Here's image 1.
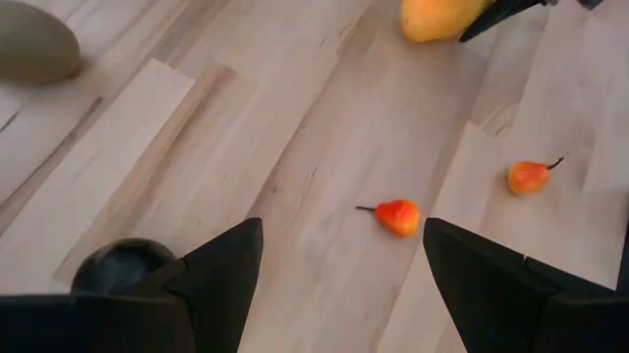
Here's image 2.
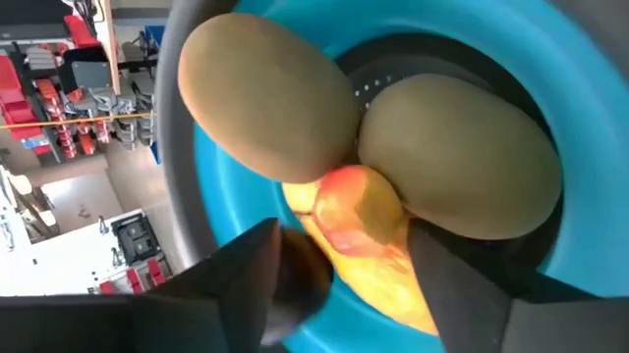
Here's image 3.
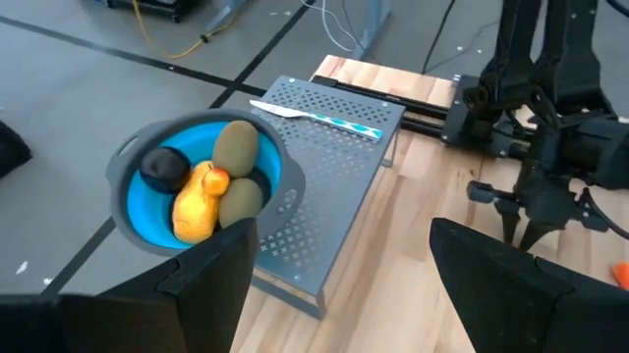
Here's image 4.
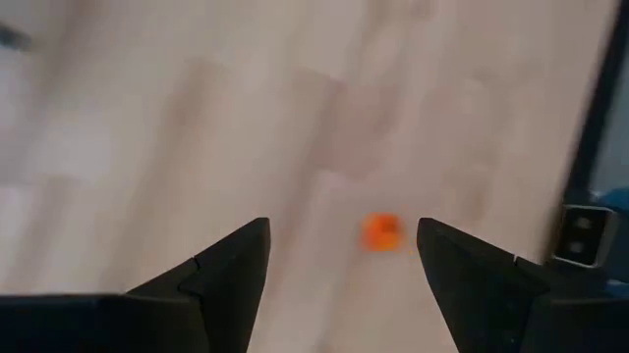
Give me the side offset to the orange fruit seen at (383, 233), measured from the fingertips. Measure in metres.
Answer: right: 0.045
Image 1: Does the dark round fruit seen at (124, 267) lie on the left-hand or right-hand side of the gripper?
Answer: left
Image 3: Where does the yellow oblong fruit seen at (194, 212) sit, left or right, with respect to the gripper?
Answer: left
